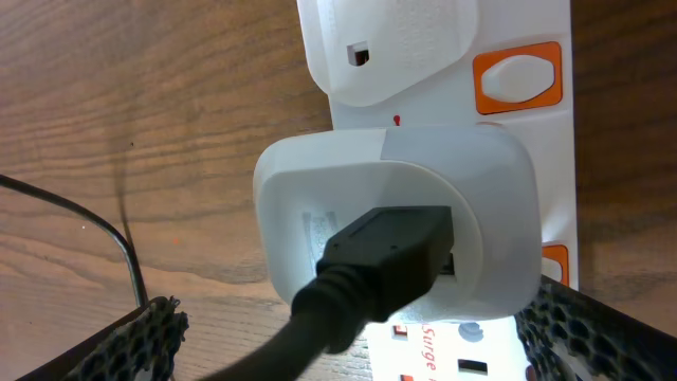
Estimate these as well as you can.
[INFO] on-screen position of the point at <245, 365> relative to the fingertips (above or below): below
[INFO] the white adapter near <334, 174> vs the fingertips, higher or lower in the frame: higher
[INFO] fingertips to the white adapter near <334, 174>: 4.3 centimeters
